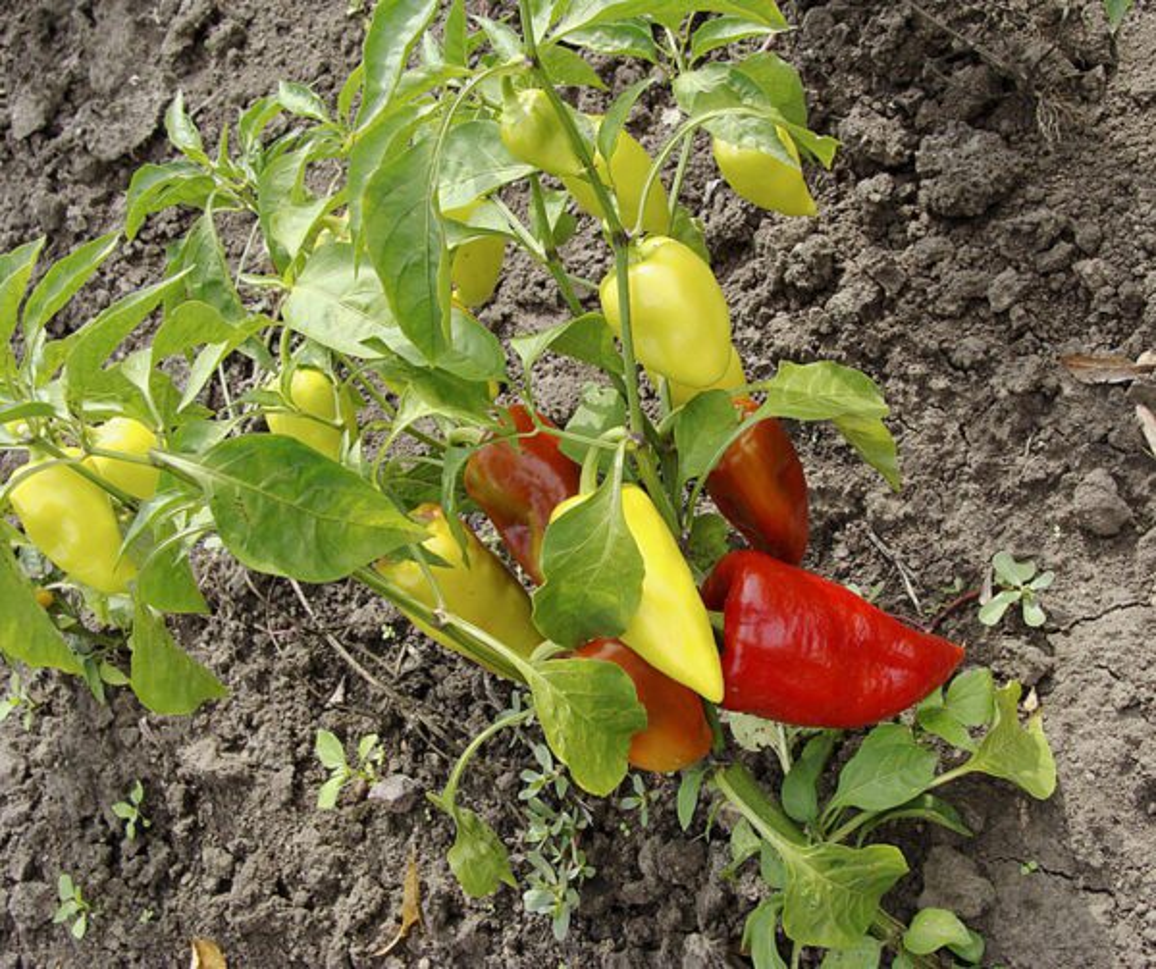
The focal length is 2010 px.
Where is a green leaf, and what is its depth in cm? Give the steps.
Position in the image: (295, 509)
Opposite edges: (164, 459), (407, 544)
Size in the image = √((407 - 164)² + (544 - 459)²) = 257 px
Actual size ≈ 9.8 cm
Distance from the camera = focal length · actual size / size in the image = 2010 · 9.8 / 257 = 76.6 cm
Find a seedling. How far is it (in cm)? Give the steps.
Position in the image: (345, 767)
Opposite edges: (318, 792), (376, 734)
Size in the image = √((376 - 318)² + (792 - 734)²) = 82 px
Actual size ≈ 4.4 cm
Distance from the camera = focal length · actual size / size in the image = 2010 · 4.4 / 82 = 107.9 cm
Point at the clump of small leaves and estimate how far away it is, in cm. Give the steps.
Position in the image: (553, 842)
Opposite edges: (544, 744), (559, 941)
Size in the image = √((559 - 544)² + (941 - 744)²) = 198 px
Actual size ≈ 10.2 cm
Distance from the camera = focal length · actual size / size in the image = 2010 · 10.2 / 198 = 103.5 cm
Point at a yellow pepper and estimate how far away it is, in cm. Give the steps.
Position in the image: (665, 602)
Opposite edges: (623, 486), (711, 702)
Size in the image = √((711 - 623)² + (702 - 486)²) = 233 px
Actual size ≈ 9.5 cm
Distance from the camera = focal length · actual size / size in the image = 2010 · 9.5 / 233 = 82.0 cm
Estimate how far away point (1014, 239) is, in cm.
101.2
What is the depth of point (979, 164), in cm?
102.1
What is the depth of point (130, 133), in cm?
137.0
